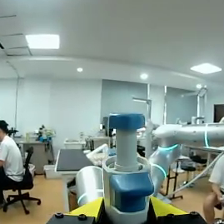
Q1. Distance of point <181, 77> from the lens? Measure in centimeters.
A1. 487.6 centimeters.

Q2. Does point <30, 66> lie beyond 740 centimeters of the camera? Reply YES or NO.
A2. NO.

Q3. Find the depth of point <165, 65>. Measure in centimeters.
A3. 414.0 centimeters.

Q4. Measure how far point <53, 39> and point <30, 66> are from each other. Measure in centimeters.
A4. 154.4 centimeters.

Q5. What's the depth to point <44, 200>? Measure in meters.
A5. 2.354 meters.

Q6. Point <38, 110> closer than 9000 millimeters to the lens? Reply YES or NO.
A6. YES.

